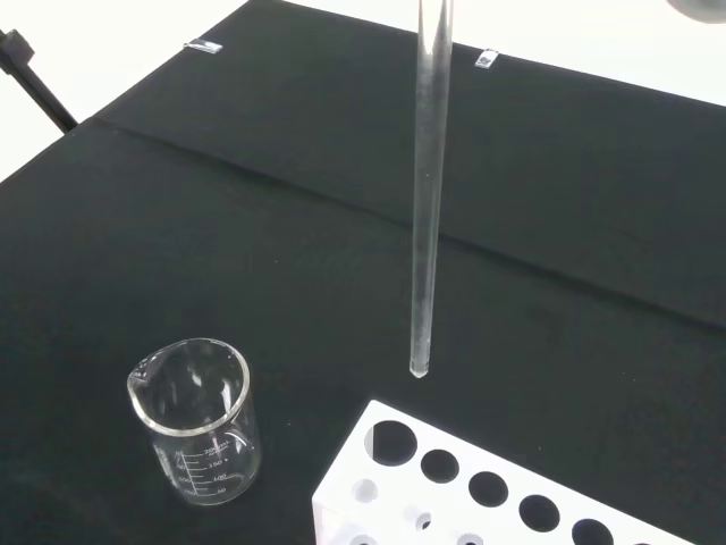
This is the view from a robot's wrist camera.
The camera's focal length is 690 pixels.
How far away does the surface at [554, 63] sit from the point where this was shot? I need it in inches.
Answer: 34.4
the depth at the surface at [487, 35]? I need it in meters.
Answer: 0.900
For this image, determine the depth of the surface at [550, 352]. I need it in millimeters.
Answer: 555
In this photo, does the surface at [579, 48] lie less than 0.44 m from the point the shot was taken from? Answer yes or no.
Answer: No
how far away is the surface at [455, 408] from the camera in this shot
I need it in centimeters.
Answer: 51.9
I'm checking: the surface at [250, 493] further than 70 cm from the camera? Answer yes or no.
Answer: No
